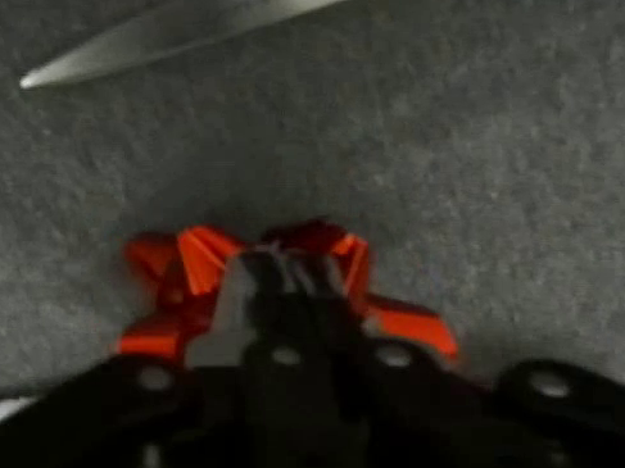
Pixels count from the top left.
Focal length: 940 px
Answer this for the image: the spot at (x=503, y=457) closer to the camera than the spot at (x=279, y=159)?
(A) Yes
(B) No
(A) Yes

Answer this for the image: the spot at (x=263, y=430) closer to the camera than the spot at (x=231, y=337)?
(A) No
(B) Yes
(B) Yes

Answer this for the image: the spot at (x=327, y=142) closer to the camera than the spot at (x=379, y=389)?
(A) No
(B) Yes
(A) No

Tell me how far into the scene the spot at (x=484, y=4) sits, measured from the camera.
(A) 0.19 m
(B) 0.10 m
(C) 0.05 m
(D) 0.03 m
(A) 0.19 m

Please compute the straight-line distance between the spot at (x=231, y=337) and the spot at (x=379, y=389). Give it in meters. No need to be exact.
0.03 m

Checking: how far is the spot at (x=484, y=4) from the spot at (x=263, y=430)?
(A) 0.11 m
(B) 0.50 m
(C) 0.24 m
(A) 0.11 m

